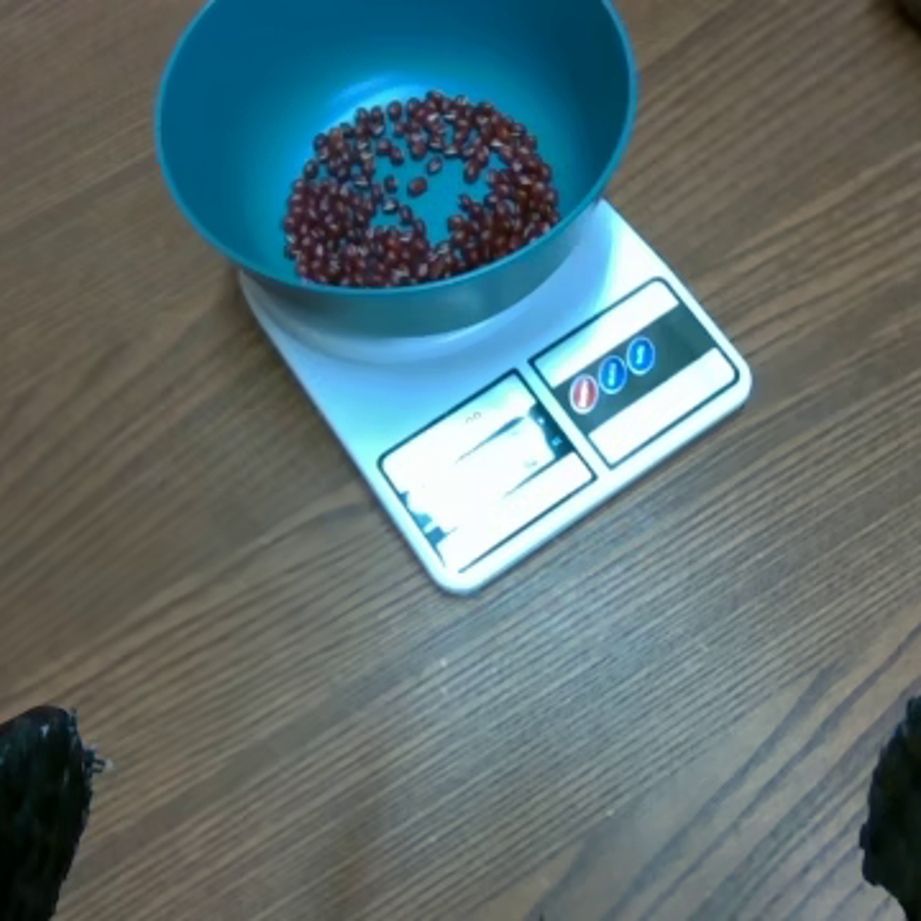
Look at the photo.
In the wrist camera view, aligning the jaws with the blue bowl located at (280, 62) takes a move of eighty-six millimetres left and seventy millimetres up.
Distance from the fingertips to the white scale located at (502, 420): two hundred thirty-eight millimetres.
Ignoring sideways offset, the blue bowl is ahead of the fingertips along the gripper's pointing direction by three hundred one millimetres.
